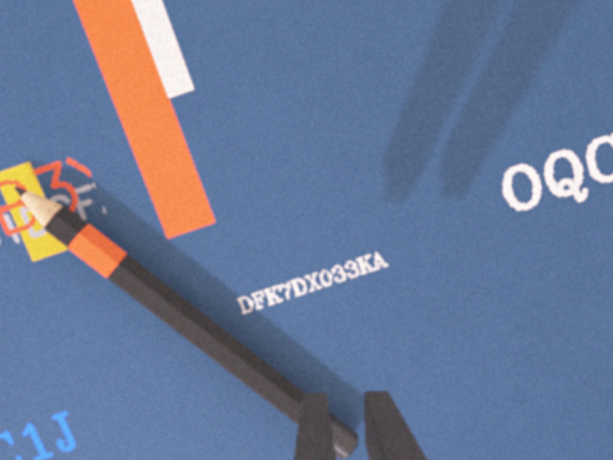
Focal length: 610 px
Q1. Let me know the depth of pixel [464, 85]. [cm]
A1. Roughly 14.9 centimetres.

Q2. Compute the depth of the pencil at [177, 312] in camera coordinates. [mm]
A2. Roughly 150 millimetres.

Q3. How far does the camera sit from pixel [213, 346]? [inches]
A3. Roughly 6.0 inches.

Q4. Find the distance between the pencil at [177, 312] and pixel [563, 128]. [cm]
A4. Roughly 10.6 centimetres.

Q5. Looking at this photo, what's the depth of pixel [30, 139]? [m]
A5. Roughly 0.146 metres.

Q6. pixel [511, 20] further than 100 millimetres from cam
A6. Yes.

